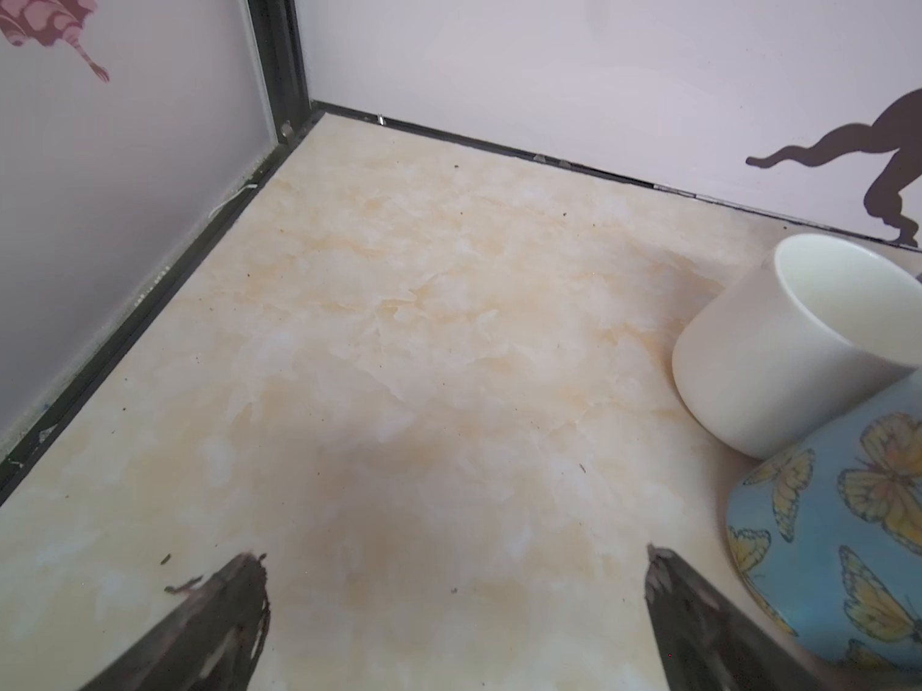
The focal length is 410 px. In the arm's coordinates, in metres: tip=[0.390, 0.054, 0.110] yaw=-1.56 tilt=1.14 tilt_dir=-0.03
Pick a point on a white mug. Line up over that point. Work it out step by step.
White mug: pixel (807, 341)
Spot straight below the gripper: (425, 634)
Gap right in the picture ≈ 0.160 m
Gap up in the picture ≈ 0.092 m
Picture right, in the arm's axes = (cos(yaw), sin(yaw)) = (cos(-1.56), sin(-1.56)) = (0.011, -1.000)
Picture up, in the arm's axes = (-sin(yaw), cos(yaw)) = (1.000, 0.011)
Move = gap right · picture right + gap up · picture up = 0.160 · (0.011, -1.000) + 0.092 · (1.000, 0.011) = (0.094, -0.159) m
Target = tip + move = (0.390, 0.054) + (0.094, -0.159) = (0.484, -0.105) m
Distance to move = √(0.094² + (-0.159)²) = 0.185 m
Lined up before the move (within 0.02 m)? 0.185 ≥ 0.02, so no
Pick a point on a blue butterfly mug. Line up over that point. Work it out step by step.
Blue butterfly mug: pixel (883, 536)
Spot straight below the gripper: (425, 634)
Gap right in the picture ≈ 0.148 m
Gap up in the picture ≈ 0.018 m
Picture right, in the arm's axes = (cos(yaw), sin(yaw)) = (cos(-1.56), sin(-1.56)) = (0.011, -1.000)
Picture up, in the arm's axes = (-sin(yaw), cos(yaw)) = (1.000, 0.011)
Move = gap right · picture right + gap up · picture up = 0.148 · (0.011, -1.000) + 0.018 · (1.000, 0.011) = (0.020, -0.148) m
Target = tip + move = (0.390, 0.054) + (0.020, -0.148) = (0.410, -0.094) m
Distance to move = √(0.020² + (-0.148)²) = 0.149 m
Lined up before the move (within 0.02 m)? 0.149 ≥ 0.02, so no
